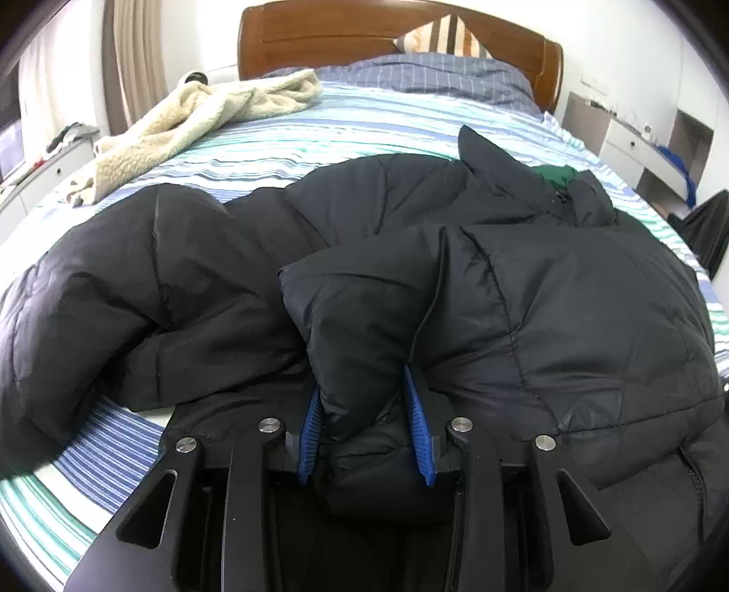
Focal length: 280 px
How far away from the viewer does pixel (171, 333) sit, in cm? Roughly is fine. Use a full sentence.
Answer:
Pixel (171, 333) sits 12 cm from the camera.
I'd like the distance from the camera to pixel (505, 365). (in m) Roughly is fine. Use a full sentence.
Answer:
Along the camera's viewing axis, pixel (505, 365) is 0.12 m out.
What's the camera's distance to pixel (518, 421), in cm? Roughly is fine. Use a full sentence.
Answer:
The estimated depth of pixel (518, 421) from the camera is 11 cm.
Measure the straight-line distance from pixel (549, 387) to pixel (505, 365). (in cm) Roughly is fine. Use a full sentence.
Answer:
The 3D distance between pixel (549, 387) and pixel (505, 365) comes to 3 cm.
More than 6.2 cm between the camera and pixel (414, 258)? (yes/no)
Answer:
yes
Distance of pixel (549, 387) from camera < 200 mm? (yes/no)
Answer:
yes
